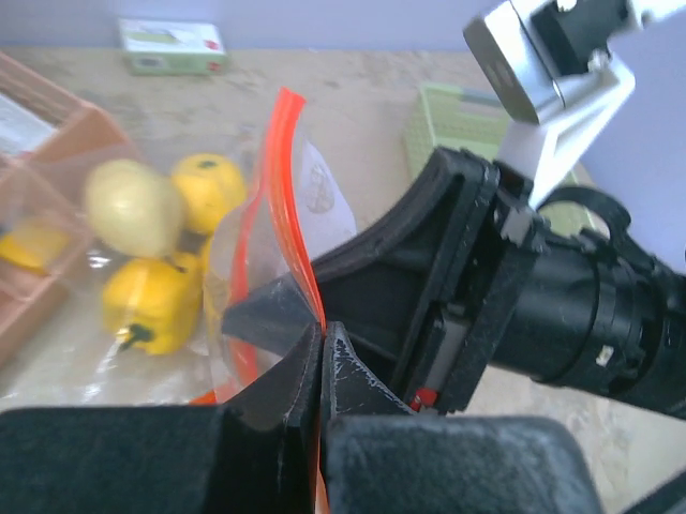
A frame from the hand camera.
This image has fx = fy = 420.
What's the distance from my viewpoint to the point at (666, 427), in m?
Depth: 0.524 meters.

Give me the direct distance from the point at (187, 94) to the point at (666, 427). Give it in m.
It's about 0.737 meters.

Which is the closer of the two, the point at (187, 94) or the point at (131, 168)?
It looks like the point at (131, 168) is nearer.

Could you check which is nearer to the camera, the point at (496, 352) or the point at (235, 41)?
That would be the point at (496, 352).

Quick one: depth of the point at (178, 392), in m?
It's roughly 0.362 meters from the lens.

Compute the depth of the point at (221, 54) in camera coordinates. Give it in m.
Somewhere near 0.520 meters.

